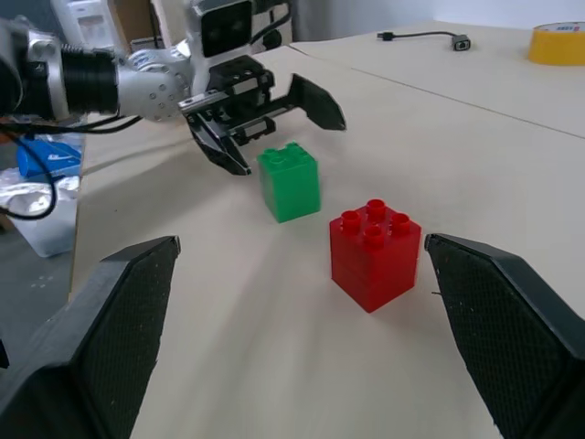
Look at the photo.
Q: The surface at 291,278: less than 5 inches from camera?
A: No.
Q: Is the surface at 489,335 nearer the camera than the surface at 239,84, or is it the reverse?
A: The surface at 489,335.
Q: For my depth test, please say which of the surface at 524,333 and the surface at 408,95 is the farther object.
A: The surface at 408,95.
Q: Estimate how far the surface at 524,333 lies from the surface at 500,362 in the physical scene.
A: 0.4 inches.
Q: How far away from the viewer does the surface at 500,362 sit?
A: 2.8 inches.
